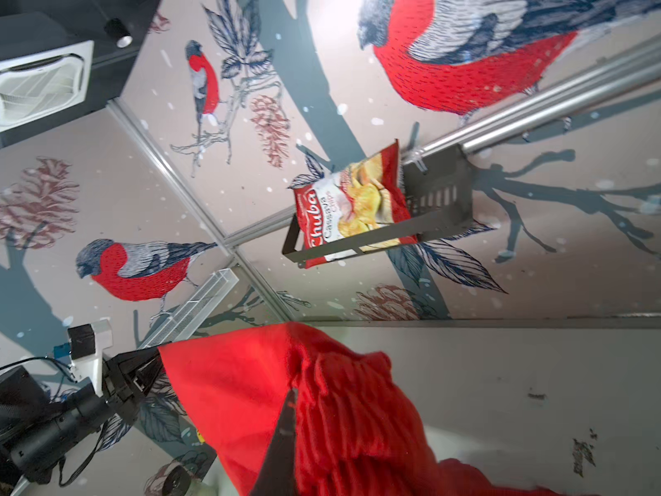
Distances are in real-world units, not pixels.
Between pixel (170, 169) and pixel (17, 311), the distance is 52.3 cm.
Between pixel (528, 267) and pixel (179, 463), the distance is 103.3 cm.
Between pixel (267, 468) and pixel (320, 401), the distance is 2.9 cm.
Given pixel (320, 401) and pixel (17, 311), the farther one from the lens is pixel (17, 311).
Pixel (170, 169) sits 89.0 cm from the camera.
